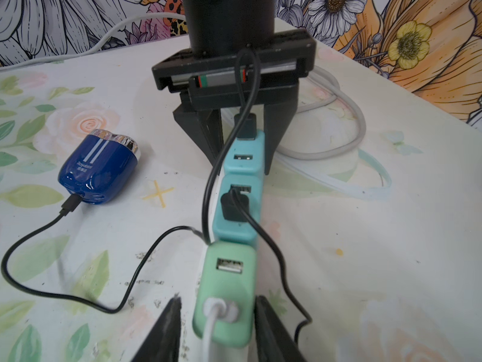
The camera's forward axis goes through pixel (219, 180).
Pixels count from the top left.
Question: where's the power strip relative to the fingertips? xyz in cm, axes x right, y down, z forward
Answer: (0.9, -3.0, 1.0)

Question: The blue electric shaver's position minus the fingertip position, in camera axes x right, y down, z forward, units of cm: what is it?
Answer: (-10.5, -6.6, 8.4)

